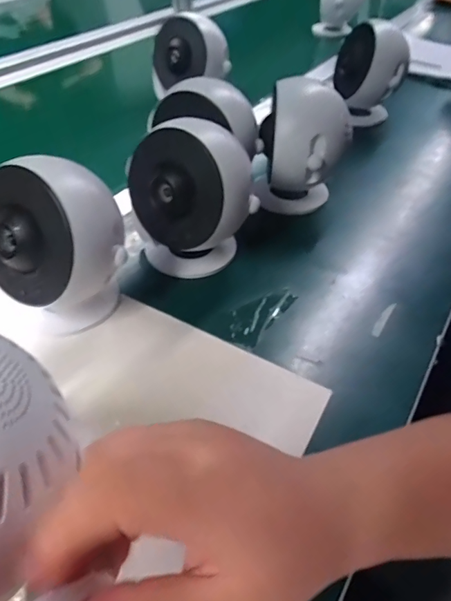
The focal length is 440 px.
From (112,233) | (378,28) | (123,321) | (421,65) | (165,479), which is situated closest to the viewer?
(165,479)

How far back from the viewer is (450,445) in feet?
0.847

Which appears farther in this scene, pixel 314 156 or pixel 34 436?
pixel 314 156

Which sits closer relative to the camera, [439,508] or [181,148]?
[439,508]

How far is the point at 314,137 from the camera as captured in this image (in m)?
0.439

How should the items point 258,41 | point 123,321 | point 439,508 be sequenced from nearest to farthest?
point 439,508 < point 123,321 < point 258,41

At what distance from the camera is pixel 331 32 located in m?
0.988

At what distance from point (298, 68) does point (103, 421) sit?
104.3 cm

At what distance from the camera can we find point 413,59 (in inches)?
35.22

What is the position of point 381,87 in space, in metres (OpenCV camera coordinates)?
(0.222, -0.304, 0.633)

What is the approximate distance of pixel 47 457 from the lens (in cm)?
15.5

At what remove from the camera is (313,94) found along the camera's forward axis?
428 millimetres

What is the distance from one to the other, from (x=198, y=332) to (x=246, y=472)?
24.0cm

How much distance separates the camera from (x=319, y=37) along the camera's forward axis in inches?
39.83

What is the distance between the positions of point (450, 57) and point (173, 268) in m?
0.670

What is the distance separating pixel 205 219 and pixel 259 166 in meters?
0.174

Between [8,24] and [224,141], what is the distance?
1277 millimetres

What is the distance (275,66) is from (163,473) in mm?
1201

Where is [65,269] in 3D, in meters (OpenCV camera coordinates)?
(-0.115, -0.022, 0.319)

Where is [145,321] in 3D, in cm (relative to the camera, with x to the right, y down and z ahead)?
(-7.0, 1.9, 39.1)

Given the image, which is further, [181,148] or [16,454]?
[181,148]

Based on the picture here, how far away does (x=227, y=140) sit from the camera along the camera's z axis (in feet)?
1.244

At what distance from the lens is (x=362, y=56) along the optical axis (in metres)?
0.614
